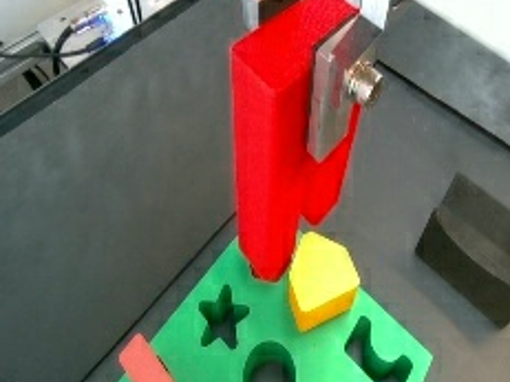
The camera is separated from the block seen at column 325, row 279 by 33.7 cm.
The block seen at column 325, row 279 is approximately 6.6 cm in width.
